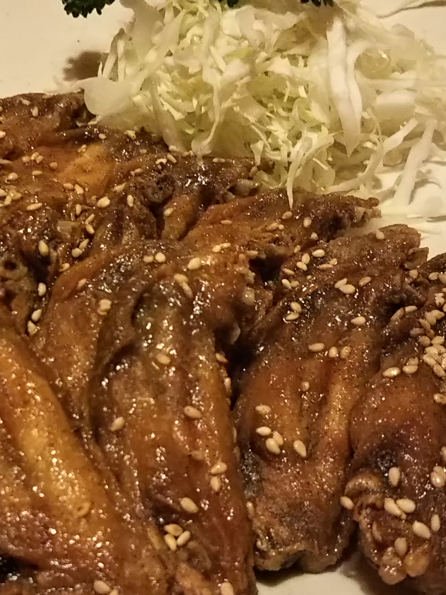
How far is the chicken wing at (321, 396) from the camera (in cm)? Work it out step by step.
Opposite edges: (356, 234), (264, 570)
Real size ≈ 7.4 cm
Size in pixels = sqrt((356 - 264)^2 + (570 - 234)^2) = 348 px
Focal length ≈ 1120 px
Distance from the camera = focal length * real size / size in pixels = 1120 * 7.4 / 348 = 23.8 cm
